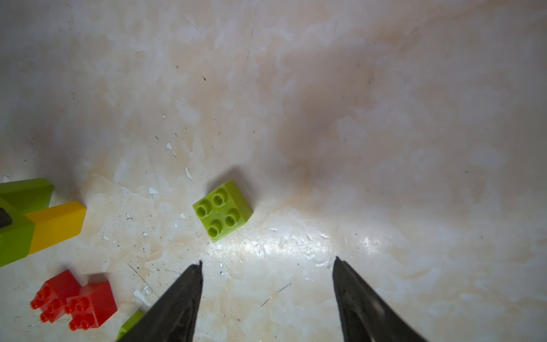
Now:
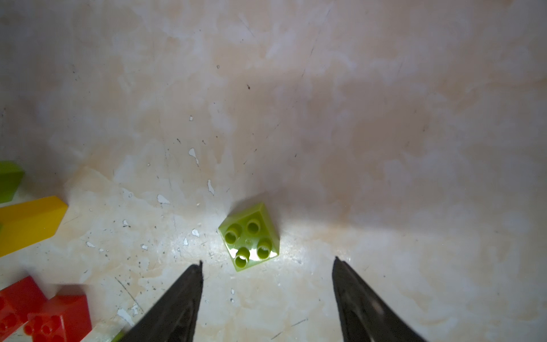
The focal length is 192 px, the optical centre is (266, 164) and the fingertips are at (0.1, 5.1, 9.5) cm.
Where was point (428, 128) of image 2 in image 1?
[373, 80]
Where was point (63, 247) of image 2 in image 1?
[87, 242]
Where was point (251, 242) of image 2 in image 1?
[220, 214]
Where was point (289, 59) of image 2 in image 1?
[234, 45]
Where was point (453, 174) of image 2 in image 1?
[408, 119]
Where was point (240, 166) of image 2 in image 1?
[208, 150]
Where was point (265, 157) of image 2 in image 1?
[228, 138]
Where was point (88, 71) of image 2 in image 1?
[83, 94]
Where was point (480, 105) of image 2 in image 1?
[423, 44]
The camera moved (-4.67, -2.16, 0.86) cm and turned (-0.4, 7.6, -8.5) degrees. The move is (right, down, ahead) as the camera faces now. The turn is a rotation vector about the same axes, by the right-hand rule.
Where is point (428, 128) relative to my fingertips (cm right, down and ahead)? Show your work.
Same point in image 1: (373, 80)
Lens distortion: small
With the camera's turn undone = (373, 80) rotated by (0.4, -7.6, 8.5) degrees = (352, 98)
Parallax in x = 352 − 428 = -76 px
Pixels from centre = 352 − 266 = 86 px
Depth = (focal length × move right − pixels from centre × move ahead) ÷ parallax = (192 × (-4.67) − 86 × 0.86) ÷ (-76) = (-896.64 − 73.96) ÷ (-76) = -970.6 ÷ (-76) = 12.8 cm
Right of the camera ≈ 10.8 cm
Down from the camera ≈ -2.2 cm
Offset = (right, down, depth) − fingertips = (10.8, -2.2, 12.8) − (0.1, 5.1, 9.5) = (10.7, -7.3, 3.3) cm
Would closing now pinch that exact spot? no
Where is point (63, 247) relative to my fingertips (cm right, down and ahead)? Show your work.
Same point in image 1: (87, 242)
Lens distortion: small
With the camera's turn undone = (87, 242) rotated by (0.4, -7.6, 8.5) degrees = (21, 219)
Parallax in x = 21 − 63 = -42 px
Pixels from centre = 21 − 266 = -245 px
Depth = (focal length × move right − pixels from centre × move ahead) ÷ parallax = (192 × (-4.67) − (-245) × 0.86) ÷ (-42) = (-896.64 − (-210.7)) ÷ (-42) = -685.94 ÷ (-42) = 16.3 cm
Right of the camera ≈ -17.3 cm
Down from the camera ≈ 6.6 cm
Offset = (right, down, depth) − fingertips = (-17.3, 6.6, 16.3) − (0.1, 5.1, 9.5) = (-17.4, 1.5, 6.8) cm
Would closing now pinch that exact spot? no
